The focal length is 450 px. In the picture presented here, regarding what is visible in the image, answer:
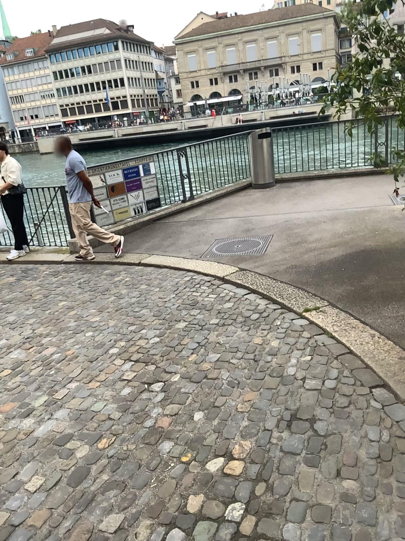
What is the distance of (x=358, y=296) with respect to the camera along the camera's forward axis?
3.93 metres

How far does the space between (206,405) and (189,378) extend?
0.37 m

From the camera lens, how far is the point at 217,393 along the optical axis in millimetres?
2809

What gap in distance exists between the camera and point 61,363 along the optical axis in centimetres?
345

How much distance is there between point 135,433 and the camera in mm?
2514

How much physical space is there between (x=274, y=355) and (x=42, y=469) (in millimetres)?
1650

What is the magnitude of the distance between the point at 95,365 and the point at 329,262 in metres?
2.69

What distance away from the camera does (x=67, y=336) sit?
3.96m

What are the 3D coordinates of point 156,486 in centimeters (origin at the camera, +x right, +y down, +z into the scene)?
(-21, 104, 211)

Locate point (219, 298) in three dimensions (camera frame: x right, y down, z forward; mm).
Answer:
(178, 334, 4496)

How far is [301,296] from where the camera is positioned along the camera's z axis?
418 cm

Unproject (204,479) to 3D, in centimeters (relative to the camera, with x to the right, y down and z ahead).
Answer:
(1, 101, 211)

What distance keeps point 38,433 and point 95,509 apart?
2.53ft

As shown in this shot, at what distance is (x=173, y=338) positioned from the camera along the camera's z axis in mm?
3678

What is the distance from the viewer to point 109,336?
152 inches

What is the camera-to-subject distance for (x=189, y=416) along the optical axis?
2.60 metres
